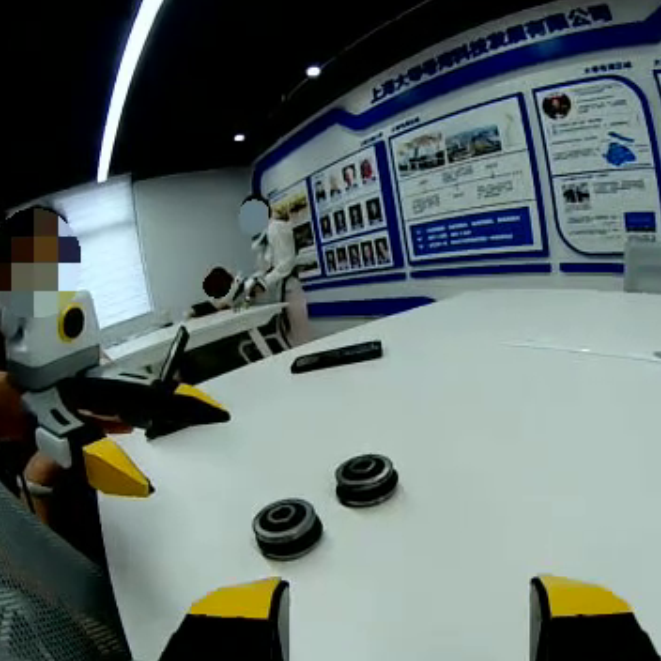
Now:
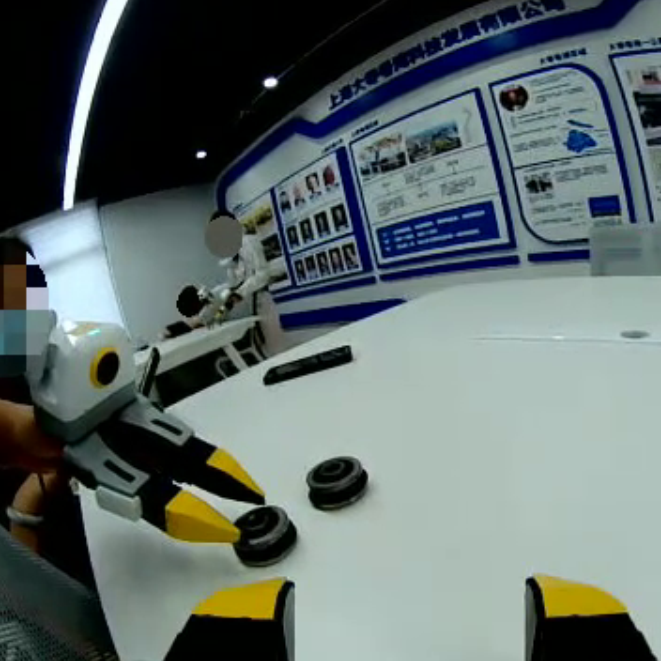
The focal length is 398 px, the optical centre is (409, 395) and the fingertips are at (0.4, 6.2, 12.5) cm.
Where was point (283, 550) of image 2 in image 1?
[308, 546]
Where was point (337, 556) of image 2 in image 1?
[359, 555]
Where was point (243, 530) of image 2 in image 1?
[266, 522]
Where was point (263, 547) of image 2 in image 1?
[287, 541]
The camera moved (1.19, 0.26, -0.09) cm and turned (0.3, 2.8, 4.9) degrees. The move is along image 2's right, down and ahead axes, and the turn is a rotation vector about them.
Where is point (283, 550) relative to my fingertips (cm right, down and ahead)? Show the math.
In image 1: (308, 546)
Lens distortion: too large to triangulate
Depth: about 22.2 cm
Right of the camera: about -7.7 cm
Down from the camera: about 9.5 cm
Offset = (right, down, depth) - fingertips = (-7.7, 9.5, 22.2) - (0.4, 6.2, 12.5) = (-8.1, 3.3, 9.7) cm
Between the fingers? no
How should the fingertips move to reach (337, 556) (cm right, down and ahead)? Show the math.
In image 1: (359, 555)
Lens distortion: too large to triangulate
Depth: about 21.8 cm
Right of the camera: about -4.3 cm
Down from the camera: about 9.5 cm
Offset = (right, down, depth) - fingertips = (-4.3, 9.5, 21.8) - (0.4, 6.2, 12.5) = (-4.7, 3.3, 9.3) cm
Between the fingers? no
